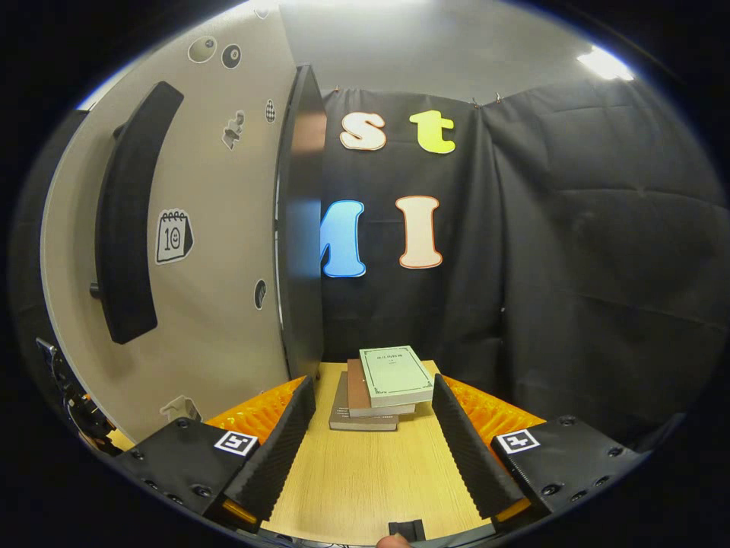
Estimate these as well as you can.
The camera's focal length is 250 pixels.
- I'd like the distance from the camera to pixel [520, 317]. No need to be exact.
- 0.65 metres
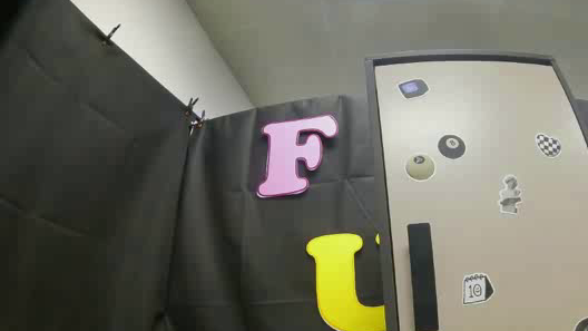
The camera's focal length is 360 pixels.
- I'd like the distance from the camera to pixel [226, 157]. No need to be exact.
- 1.40 metres
